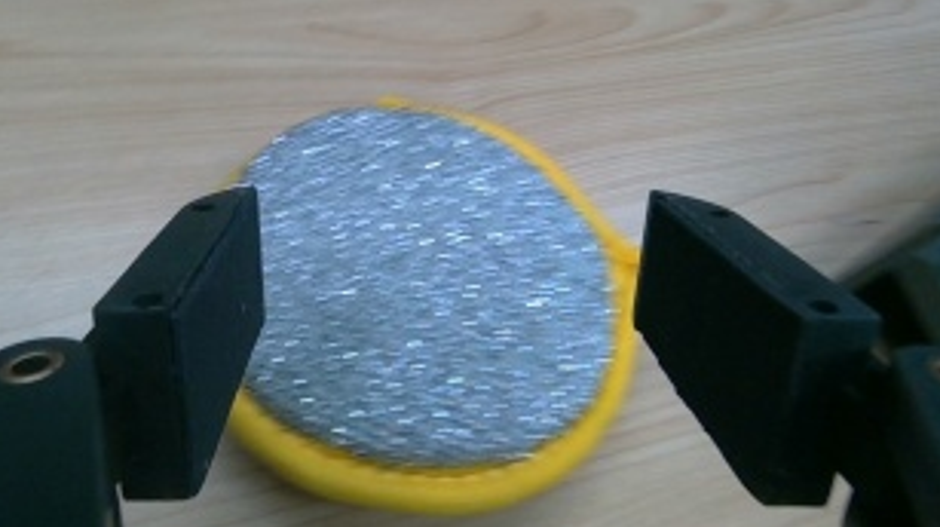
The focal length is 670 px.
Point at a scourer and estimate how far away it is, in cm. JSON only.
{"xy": [439, 366], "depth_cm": 15.8}
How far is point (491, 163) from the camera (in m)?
0.191
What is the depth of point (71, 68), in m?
0.225
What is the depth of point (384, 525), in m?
0.165
